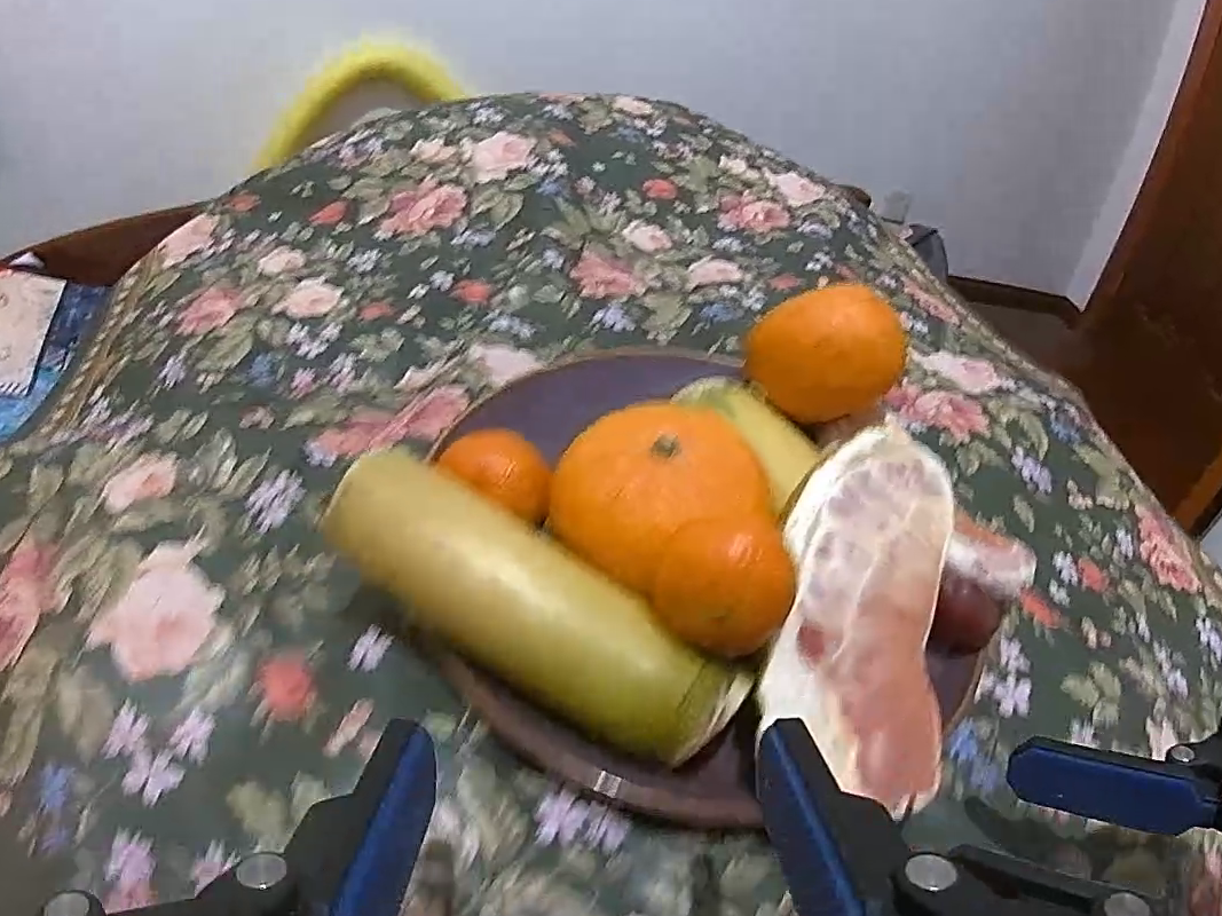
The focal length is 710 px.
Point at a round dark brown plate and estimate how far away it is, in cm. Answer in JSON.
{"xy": [633, 792], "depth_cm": 16.4}
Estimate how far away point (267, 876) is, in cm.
7.1
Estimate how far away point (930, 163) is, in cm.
146.5
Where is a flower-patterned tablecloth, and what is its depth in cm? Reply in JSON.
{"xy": [61, 552], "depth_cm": 19.1}
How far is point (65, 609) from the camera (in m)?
0.17
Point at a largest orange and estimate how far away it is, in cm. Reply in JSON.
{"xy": [656, 495], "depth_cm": 18.1}
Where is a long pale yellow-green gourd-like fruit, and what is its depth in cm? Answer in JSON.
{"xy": [519, 609], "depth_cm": 16.5}
